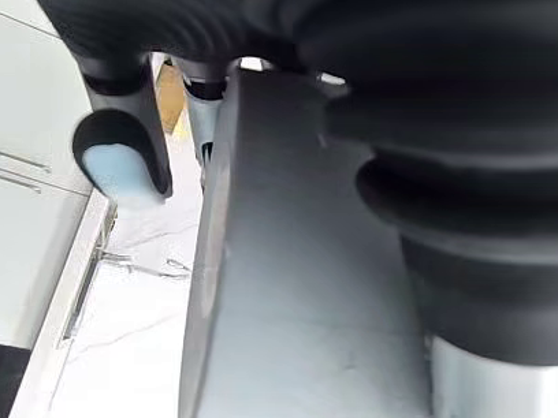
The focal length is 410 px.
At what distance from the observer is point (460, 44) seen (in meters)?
0.05

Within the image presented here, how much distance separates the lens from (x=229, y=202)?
0.08 meters

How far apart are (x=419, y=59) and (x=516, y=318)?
38 millimetres

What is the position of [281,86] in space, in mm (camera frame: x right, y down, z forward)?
(0, -27, 89)

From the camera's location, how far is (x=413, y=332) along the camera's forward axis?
0.08 meters

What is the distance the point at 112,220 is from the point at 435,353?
5.244ft

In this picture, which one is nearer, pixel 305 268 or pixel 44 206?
pixel 305 268

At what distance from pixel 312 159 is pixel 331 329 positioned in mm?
34

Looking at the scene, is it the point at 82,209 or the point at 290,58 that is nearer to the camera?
the point at 290,58

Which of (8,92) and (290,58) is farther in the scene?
(8,92)

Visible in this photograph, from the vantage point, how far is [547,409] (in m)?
0.06

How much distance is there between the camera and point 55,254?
42.63 inches

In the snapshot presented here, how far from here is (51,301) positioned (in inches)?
41.75

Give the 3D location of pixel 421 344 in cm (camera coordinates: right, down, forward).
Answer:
(2.8, 2.7, 8.0)

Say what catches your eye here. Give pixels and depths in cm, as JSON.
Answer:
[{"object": "cup", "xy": [293, 306], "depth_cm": 7.9}]

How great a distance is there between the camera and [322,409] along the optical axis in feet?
0.27

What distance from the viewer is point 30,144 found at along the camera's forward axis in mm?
1108
